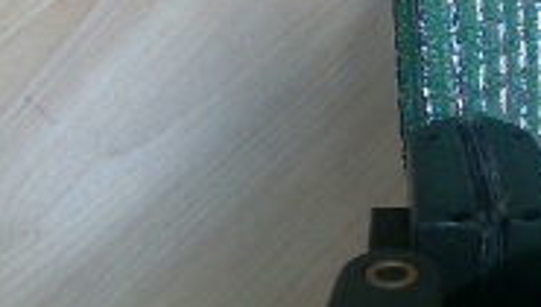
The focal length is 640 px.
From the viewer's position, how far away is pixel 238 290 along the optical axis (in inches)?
9.32

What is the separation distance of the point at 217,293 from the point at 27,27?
0.122 m

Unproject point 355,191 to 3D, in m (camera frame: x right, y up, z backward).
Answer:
(0.032, -0.014, -0.234)

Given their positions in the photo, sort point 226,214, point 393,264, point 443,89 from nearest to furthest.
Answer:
point 393,264 < point 443,89 < point 226,214

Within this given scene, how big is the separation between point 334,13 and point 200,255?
0.103 metres

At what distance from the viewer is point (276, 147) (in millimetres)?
240

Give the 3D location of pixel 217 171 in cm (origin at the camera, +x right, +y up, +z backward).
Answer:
(-1.8, -0.6, -24.2)

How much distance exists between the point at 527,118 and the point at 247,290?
0.136 m

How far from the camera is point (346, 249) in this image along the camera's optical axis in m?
0.232

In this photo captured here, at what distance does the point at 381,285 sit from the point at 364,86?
172 mm

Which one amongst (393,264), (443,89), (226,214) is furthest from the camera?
(226,214)

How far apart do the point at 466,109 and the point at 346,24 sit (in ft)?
0.418

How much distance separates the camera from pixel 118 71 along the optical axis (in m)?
0.251

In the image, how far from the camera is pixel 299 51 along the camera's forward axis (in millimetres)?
242

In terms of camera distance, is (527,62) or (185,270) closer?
(527,62)

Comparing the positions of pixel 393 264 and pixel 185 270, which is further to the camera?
pixel 185 270

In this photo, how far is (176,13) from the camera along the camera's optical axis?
0.250 meters

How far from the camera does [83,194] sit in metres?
0.248

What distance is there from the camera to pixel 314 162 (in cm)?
23.7

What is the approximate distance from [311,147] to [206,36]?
58 millimetres

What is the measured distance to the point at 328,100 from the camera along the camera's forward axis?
239 mm

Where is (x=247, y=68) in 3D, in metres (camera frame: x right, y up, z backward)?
(-0.008, 0.032, -0.244)

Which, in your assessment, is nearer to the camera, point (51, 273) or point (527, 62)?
point (527, 62)
